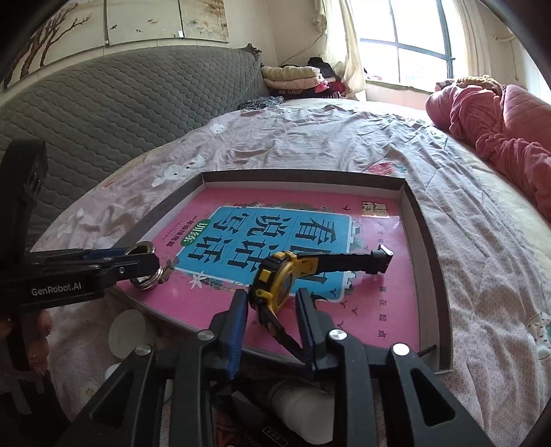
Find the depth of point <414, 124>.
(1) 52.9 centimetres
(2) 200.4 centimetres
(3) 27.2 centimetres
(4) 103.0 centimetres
(1)
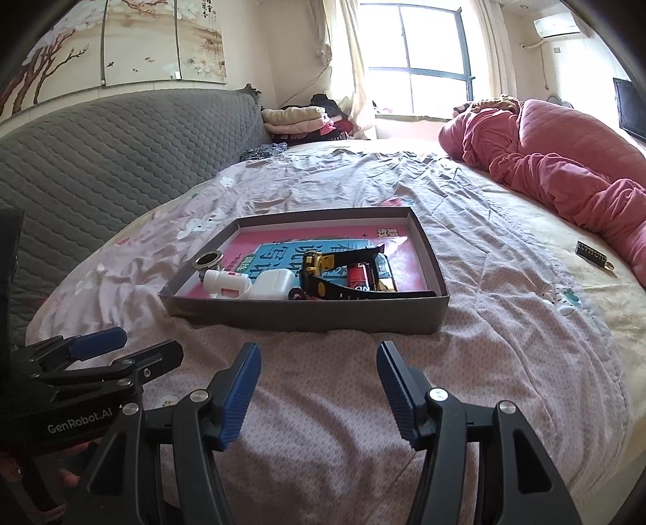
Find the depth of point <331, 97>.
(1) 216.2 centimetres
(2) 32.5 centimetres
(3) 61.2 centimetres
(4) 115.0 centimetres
(1)
